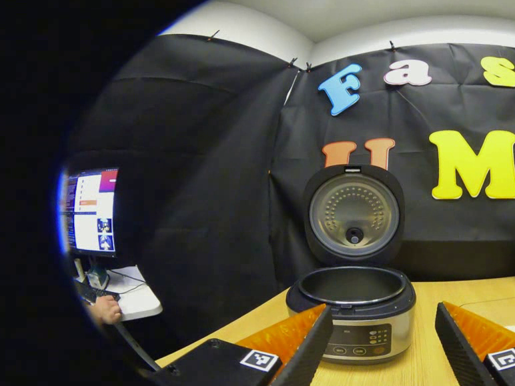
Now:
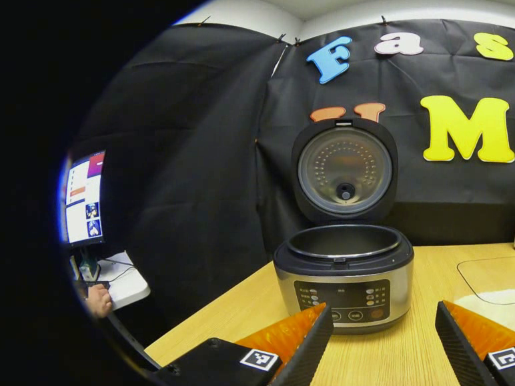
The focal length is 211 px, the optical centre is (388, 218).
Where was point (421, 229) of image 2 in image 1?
[429, 265]
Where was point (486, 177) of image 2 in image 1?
[493, 214]
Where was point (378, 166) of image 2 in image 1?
[386, 212]
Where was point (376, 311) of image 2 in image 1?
[378, 348]
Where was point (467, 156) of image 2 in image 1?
[475, 193]
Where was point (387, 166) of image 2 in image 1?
[394, 212]
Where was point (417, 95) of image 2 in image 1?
[426, 129]
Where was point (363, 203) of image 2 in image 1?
[371, 246]
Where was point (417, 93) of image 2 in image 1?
[426, 128]
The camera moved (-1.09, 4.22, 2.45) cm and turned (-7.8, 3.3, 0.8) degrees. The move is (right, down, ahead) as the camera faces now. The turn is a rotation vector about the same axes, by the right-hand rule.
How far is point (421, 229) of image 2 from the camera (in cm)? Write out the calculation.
Same point in image 1: (429, 265)
Lens distortion: too large to triangulate
Estimated depth ≈ 72.7 cm
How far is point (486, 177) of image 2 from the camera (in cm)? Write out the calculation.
Same point in image 1: (493, 214)
Lens distortion: too large to triangulate
Estimated depth ≈ 64.7 cm
